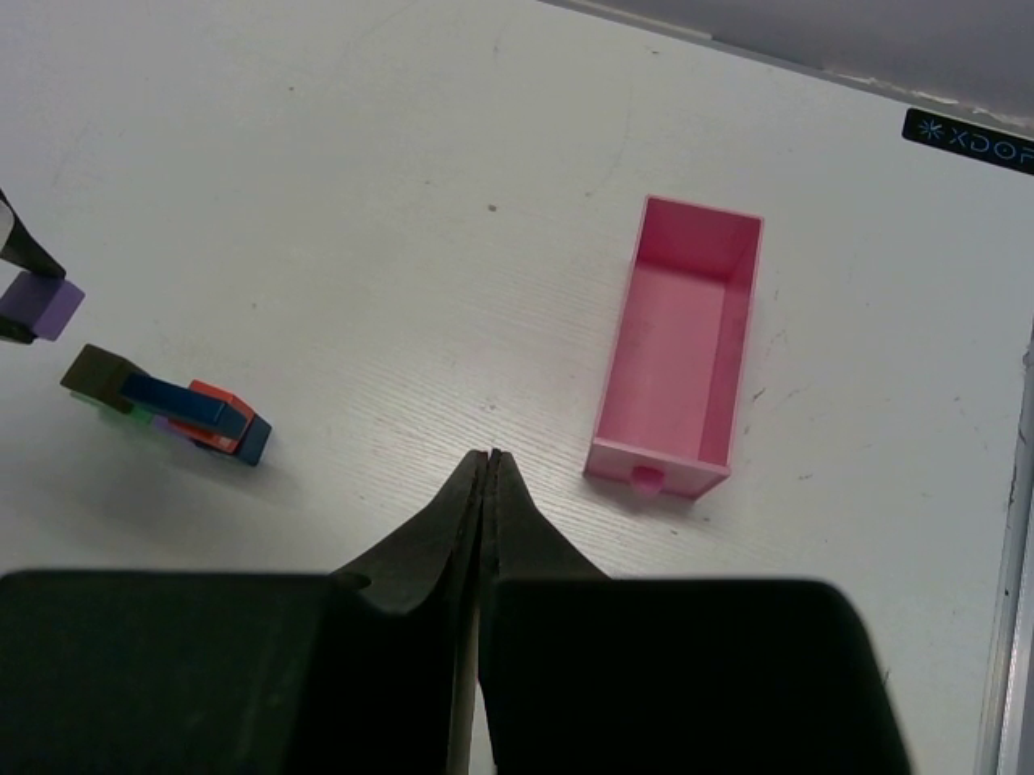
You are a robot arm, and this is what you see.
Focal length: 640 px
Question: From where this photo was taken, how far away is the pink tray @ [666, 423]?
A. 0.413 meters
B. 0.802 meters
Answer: A

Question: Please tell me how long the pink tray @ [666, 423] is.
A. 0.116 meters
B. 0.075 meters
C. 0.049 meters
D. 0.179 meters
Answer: D

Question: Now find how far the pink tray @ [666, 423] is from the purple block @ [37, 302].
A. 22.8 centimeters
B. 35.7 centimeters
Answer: B

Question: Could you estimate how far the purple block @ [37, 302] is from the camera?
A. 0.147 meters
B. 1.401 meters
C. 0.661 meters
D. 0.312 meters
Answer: D

